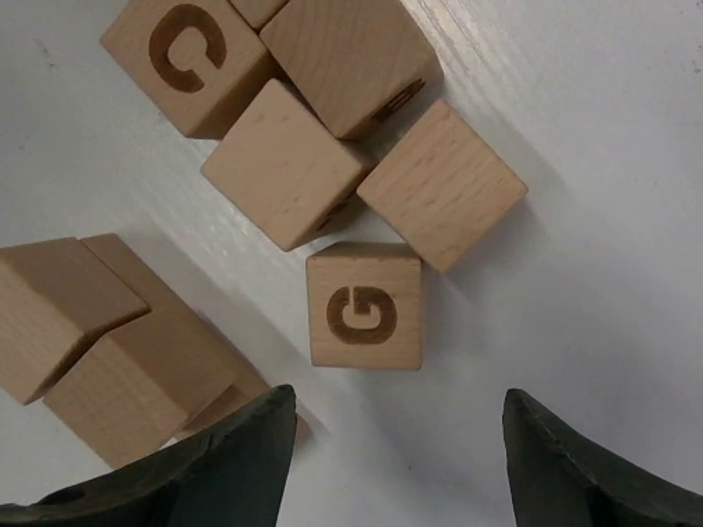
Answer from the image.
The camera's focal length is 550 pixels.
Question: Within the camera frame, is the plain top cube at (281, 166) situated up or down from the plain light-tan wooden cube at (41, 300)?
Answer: up

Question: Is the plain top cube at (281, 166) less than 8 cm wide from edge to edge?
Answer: Yes.

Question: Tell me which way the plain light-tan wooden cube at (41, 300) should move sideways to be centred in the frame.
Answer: right

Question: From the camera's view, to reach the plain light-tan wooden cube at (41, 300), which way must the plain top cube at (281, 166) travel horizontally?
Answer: left

